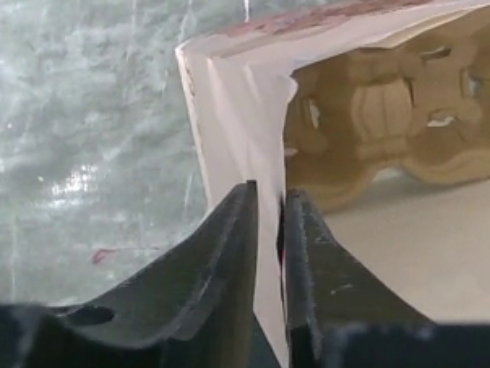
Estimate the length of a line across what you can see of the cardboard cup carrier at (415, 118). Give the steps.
True span ≈ 8.6 cm
Endpoints: (397, 45), (432, 183)
Span in the image = √((432 - 397)² + (183 - 45)²) = 142 px
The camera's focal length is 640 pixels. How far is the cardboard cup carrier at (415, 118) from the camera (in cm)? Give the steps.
Depth = focal length × true span / span in the image = 640 × 8.6 / 142 = 38.8 cm
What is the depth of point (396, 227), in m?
0.347
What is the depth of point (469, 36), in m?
0.387
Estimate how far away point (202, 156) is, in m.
0.393
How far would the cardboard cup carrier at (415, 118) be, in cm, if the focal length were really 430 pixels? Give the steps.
Depth = focal length × true span / span in the image = 430 × 8.6 / 142 = 26.0 cm
